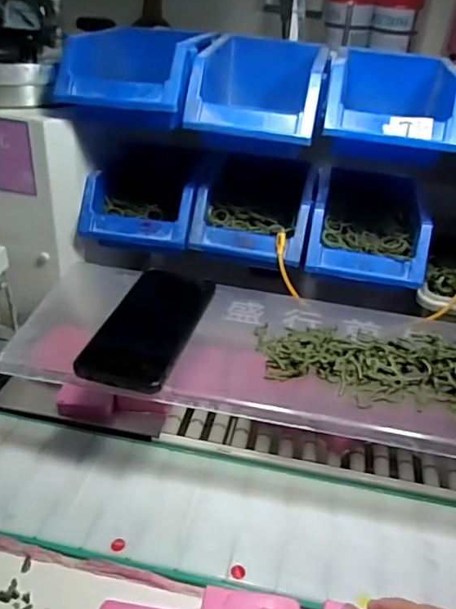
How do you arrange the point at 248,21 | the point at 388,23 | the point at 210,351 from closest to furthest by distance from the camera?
1. the point at 210,351
2. the point at 388,23
3. the point at 248,21

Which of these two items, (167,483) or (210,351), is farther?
(210,351)

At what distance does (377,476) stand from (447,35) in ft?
2.08

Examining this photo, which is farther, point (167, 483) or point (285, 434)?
point (285, 434)

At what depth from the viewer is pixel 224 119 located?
0.51 metres

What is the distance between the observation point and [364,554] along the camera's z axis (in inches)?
16.53

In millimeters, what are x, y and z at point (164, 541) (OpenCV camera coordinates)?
(-50, 187, 423)

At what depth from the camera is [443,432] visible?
42.3 cm

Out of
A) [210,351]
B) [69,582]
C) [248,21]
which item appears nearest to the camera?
[69,582]

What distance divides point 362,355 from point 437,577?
183 millimetres

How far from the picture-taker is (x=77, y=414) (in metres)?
0.53

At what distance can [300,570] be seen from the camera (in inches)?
16.17

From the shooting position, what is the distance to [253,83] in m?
0.64

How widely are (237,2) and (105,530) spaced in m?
0.76

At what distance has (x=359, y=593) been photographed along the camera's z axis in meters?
0.39

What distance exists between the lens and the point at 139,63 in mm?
621

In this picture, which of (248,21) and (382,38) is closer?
(382,38)

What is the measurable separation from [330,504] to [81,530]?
0.677ft

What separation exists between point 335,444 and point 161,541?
191mm

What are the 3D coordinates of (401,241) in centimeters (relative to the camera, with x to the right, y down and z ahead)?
(18.7, -6.8, 57.9)

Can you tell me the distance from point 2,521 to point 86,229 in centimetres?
30.6

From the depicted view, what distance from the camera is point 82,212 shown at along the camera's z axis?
1.970ft

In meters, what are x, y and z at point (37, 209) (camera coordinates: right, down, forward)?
(-0.202, -0.100, 0.583)
